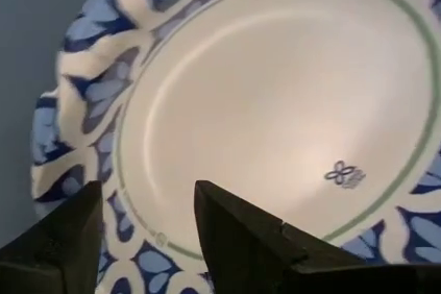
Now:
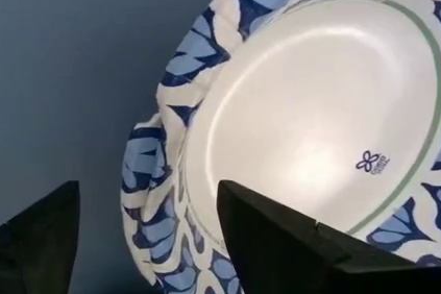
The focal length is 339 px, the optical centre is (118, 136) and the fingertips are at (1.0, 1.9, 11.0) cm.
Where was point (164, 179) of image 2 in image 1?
[60, 155]
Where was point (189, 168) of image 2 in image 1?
[124, 155]
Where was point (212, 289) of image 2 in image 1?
[127, 280]
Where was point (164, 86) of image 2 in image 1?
[61, 52]
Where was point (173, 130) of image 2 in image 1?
[68, 102]
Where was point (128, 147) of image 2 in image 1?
[35, 117]
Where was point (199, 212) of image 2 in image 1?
[136, 199]
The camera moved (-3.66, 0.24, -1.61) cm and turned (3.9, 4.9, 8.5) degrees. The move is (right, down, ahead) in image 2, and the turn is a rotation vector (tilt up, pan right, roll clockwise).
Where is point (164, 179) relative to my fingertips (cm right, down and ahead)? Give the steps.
Match in image 1: (60, 155)
Lens distortion: small
With the camera's turn undone = (60, 155) rotated by (-3.9, -4.9, -8.5) degrees = (35, 190)
Disparity in x = 35 - 164 = -129 px
Pixels from centre = 35 - 118 = -83 px
Depth = (focal length · move right - pixels from centre · move ahead) / disparity = (339 · (-3.66) - (-83) · (-1.61)) / (-129) = (-1240.74 - 133.63) / (-129) = -1374.37 / (-129) = 10.7 cm
Right of the camera = (x - centre x) · depth / focal length = (164 - 118) · 10.7 / 339 = 1.5 cm
Down from the camera = (y - centre y) · depth / focal length = (179 - 136) · 10.7 / 339 = 1.4 cm
From the fingertips = (right, down, depth) - fingertips = (1.5, 1.4, 10.7) - (1.0, 1.9, 11.0) = (0.5, -0.5, -0.3) cm
Would closing now pinch that exact spot? yes
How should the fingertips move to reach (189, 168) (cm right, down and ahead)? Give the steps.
Match in image 1: (124, 155)
Lens distortion: small
With the camera's turn undone = (124, 155) rotated by (-3.9, -4.9, -8.5) degrees = (100, 179)
Disparity in x = 100 - 189 = -89 px
Pixels from centre = 100 - 118 = -18 px
Depth = (focal length · move right - pixels from centre · move ahead) / disparity = (339 · (-3.66) - (-18) · (-1.61)) / (-89) = (-1240.74 - 28.98) / (-89) = -1269.72 / (-89) = 14.3 cm
Right of the camera = (x - centre x) · depth / focal length = (189 - 118) · 14.3 / 339 = 3.0 cm
Down from the camera = (y - centre y) · depth / focal length = (168 - 136) · 14.3 / 339 = 1.3 cm
From the fingertips = (right, down, depth) - fingertips = (3.0, 1.3, 14.3) - (1.0, 1.9, 11.0) = (2.0, -0.6, 3.3) cm
Would closing now pinch that exact spot? no
